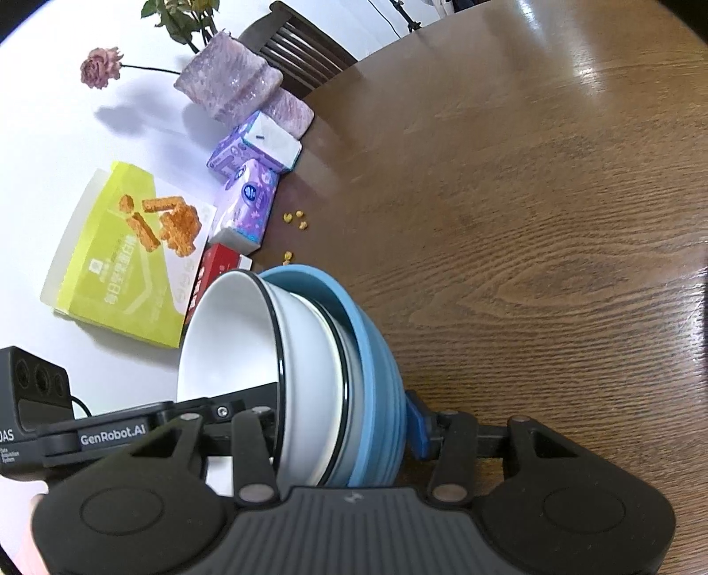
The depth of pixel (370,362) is 4.4 in.
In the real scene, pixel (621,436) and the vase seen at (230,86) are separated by 23.8 in, point to point.
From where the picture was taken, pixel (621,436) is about 4.9 in away.
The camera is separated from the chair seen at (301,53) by 28.4 in.
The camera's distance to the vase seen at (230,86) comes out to 15.4 in.
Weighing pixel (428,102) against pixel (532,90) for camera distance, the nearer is pixel (532,90).
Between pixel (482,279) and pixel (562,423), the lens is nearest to pixel (562,423).
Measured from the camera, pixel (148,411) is 4.7 in away.
